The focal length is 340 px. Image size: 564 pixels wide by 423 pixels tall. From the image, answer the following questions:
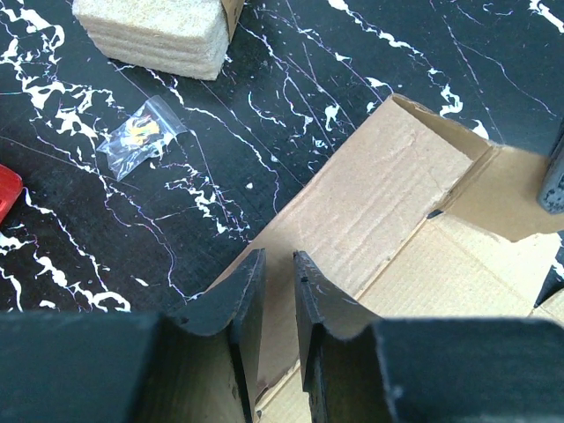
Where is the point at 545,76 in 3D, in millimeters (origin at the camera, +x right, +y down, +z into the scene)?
(198, -105, 257)

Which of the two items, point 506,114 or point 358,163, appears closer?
point 358,163

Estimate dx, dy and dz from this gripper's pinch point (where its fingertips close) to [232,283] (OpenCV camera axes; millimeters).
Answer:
(-13, 1, -46)

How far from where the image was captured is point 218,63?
0.258m

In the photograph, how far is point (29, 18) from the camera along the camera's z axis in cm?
28.5

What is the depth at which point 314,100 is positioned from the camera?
0.261m

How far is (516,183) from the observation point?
16.9cm

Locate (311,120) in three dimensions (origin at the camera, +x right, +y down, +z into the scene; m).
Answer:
(0.021, -0.071, 0.258)

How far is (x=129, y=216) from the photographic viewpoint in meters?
0.251

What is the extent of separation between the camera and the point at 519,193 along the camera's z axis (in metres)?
0.174

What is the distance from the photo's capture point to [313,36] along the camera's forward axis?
0.271m

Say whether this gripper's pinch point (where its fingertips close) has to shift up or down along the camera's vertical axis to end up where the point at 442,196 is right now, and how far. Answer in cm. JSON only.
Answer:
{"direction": "up", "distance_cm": 2.7}

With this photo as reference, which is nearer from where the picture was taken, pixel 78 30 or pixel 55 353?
pixel 55 353

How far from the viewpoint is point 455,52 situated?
263 mm

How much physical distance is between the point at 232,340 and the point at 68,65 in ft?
0.974

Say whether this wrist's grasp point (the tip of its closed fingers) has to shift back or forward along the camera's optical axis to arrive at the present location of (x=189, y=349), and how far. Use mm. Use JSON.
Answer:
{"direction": "back", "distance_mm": 102}

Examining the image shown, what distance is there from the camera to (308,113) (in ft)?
0.851

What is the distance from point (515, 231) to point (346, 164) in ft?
0.418

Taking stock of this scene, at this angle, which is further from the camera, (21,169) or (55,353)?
(21,169)

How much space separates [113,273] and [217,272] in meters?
0.075

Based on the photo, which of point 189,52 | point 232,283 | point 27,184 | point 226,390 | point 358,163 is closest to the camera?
point 226,390

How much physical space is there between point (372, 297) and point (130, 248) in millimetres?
173

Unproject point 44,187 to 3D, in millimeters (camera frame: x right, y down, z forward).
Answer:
(-181, -21, 257)

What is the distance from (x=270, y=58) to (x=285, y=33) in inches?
0.96

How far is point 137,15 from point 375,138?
0.181m

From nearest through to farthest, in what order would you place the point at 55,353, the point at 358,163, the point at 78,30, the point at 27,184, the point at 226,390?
1. the point at 55,353
2. the point at 226,390
3. the point at 358,163
4. the point at 27,184
5. the point at 78,30

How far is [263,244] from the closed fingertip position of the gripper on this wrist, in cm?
1.1
